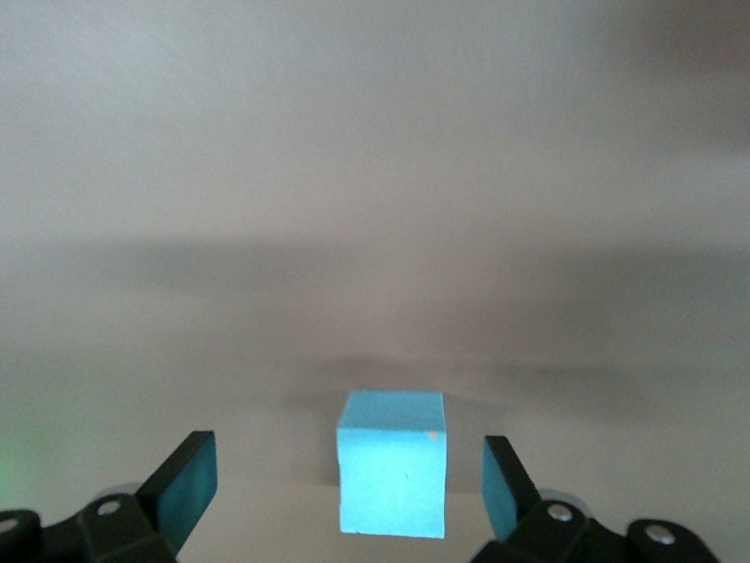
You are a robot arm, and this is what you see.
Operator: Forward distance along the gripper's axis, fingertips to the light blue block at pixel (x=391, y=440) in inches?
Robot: about 2.9 inches
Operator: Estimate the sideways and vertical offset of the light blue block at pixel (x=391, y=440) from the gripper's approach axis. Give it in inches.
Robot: 0.7 inches to the right, 1.0 inches down
